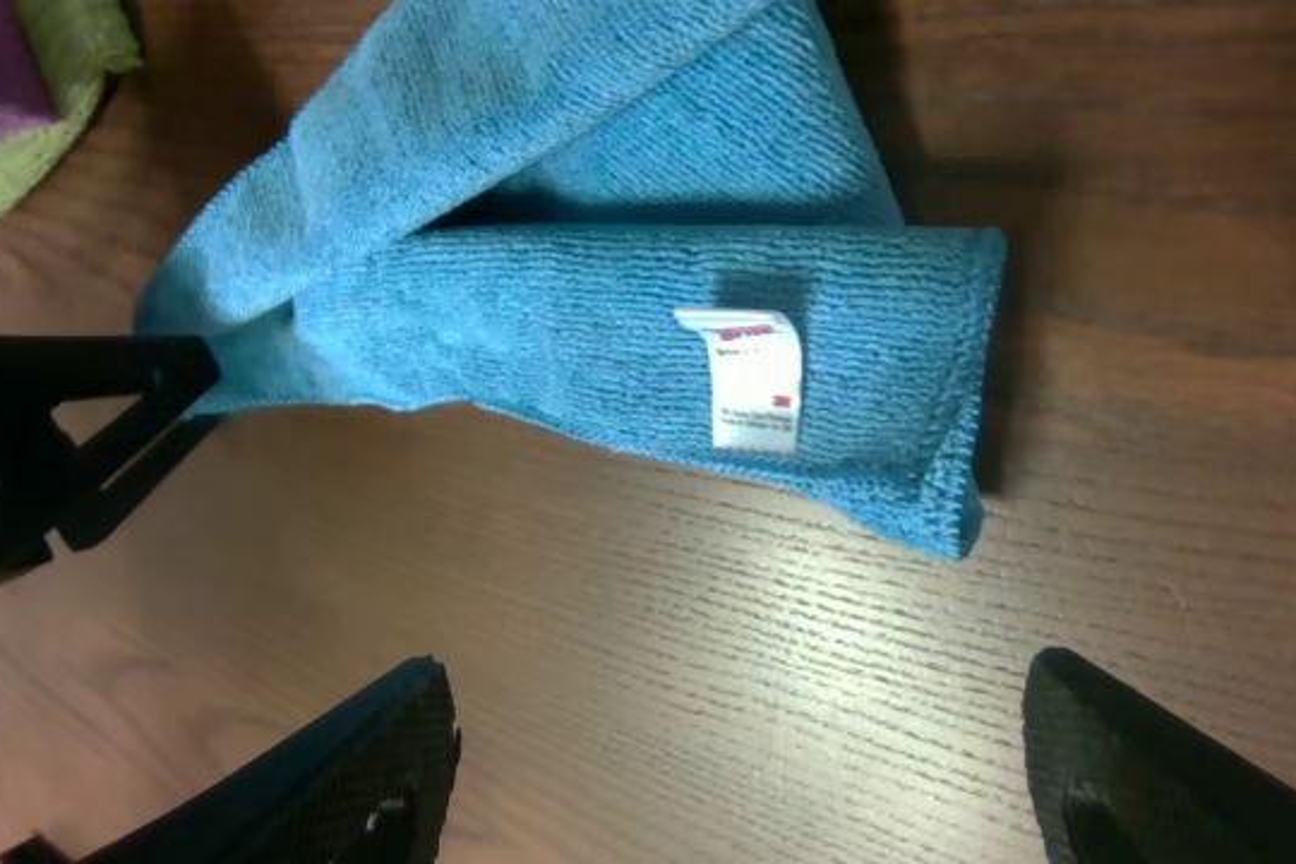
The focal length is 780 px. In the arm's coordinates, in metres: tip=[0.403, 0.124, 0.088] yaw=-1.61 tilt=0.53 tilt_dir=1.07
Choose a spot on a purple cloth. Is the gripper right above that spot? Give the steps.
Purple cloth: pixel (8, 106)
Going straight down, the gripper lands at: (879, 551)
Gap right in the picture: about -0.329 m
Gap up in the picture: about 0.109 m
Picture right, in the arm's axes = (cos(yaw), sin(yaw)) = (cos(-1.61), sin(-1.61)) = (-0.039, -0.999)
Picture up, in the arm's axes = (-sin(yaw), cos(yaw)) = (0.999, -0.039)
Move = gap right * picture right + gap up * picture up = -0.329 * (-0.039, -0.999) + 0.109 * (0.999, -0.039) = (0.122, 0.324) m
Goal = tip + move = (0.403, 0.124) + (0.122, 0.324) = (0.525, 0.448) m
Distance to move = sqrt(0.122^2 + 0.324^2) = 0.346 m
Lined up (within 0.02 m)? 0.346 >= 0.02, so no
